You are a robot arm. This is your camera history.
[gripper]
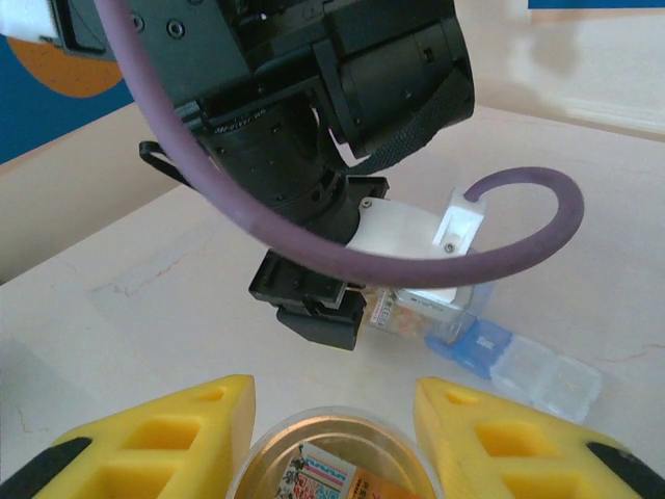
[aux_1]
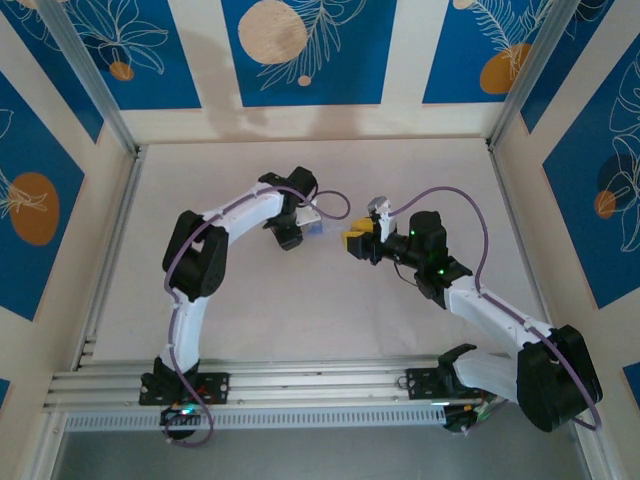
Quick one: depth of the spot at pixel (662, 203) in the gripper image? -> 0.377 metres, roughly.
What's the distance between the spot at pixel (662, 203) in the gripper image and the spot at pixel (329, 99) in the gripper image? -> Approximately 0.373 metres.
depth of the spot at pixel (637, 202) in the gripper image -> Depth: 0.386 metres.
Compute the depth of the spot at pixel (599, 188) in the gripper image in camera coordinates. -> The depth is 0.413 metres.
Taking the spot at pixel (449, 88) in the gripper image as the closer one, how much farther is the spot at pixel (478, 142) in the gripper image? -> Just about 0.371 metres.
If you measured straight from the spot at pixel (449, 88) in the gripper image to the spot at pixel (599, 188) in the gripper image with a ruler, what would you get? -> My estimate is 0.338 metres.
